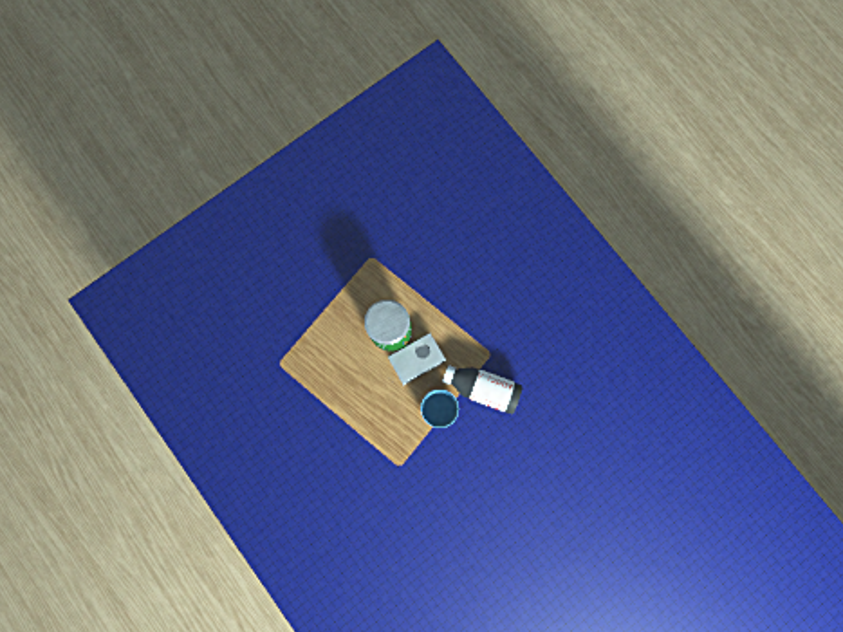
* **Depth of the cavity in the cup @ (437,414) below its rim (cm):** 4.7 centimeters
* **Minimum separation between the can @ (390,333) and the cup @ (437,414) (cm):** 9.5 centimeters
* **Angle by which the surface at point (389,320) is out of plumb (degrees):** 90 deg
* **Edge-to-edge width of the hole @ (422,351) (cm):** 2.6 centimeters
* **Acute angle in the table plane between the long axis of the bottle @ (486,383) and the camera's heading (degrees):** 65 deg
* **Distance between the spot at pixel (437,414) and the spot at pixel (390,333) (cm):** 18.1 centimeters
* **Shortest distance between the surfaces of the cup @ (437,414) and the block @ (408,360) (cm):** 3.6 centimeters
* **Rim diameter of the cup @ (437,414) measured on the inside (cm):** 6.1 centimeters
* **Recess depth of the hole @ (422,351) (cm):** 2.7 centimeters
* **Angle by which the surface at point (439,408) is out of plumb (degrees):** 90 deg
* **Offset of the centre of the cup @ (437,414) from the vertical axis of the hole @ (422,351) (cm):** 10.3 centimeters
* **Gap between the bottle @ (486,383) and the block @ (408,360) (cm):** 1.0 centimeters
